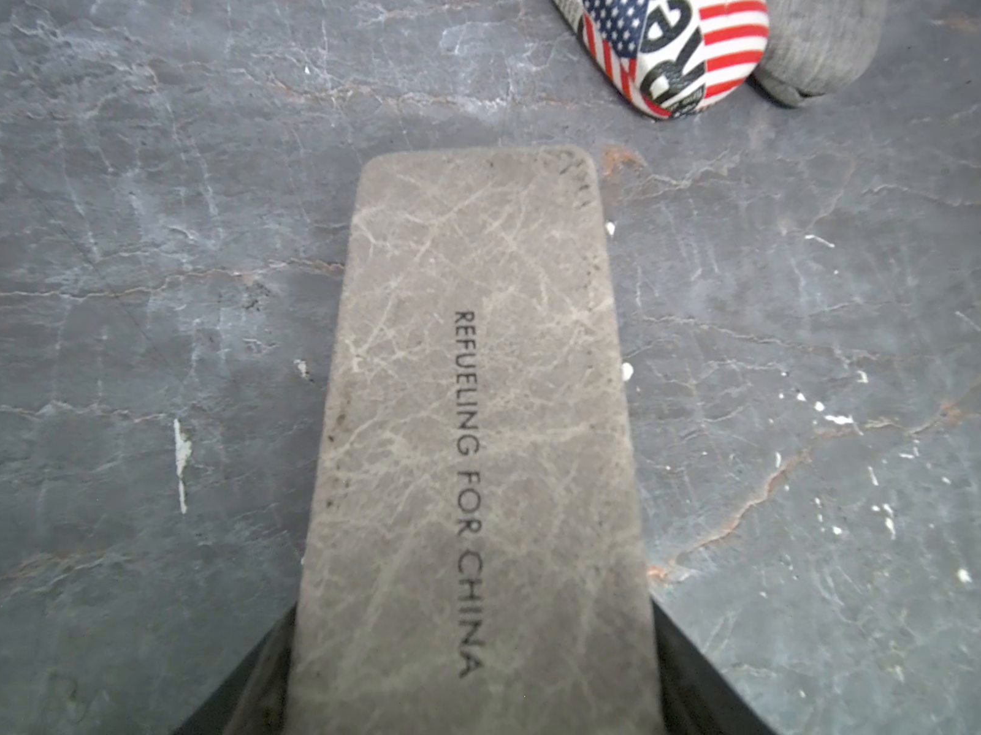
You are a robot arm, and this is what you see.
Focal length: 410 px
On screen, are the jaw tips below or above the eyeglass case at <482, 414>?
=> The jaw tips appear below the eyeglass case at <482, 414> in the photo.
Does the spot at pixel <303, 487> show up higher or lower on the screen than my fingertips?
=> The spot at pixel <303, 487> is higher in the 2D image.
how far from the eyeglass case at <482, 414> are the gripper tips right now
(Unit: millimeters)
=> Estimated at 42 millimeters.
